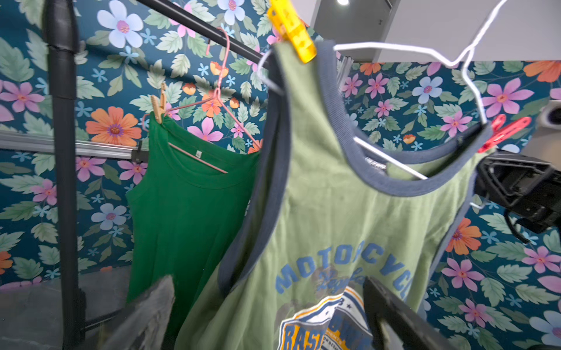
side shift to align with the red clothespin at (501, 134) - 29.3 cm to the right
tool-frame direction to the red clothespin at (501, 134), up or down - up
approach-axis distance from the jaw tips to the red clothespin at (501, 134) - 18.1 cm
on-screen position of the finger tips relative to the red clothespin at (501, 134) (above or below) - below
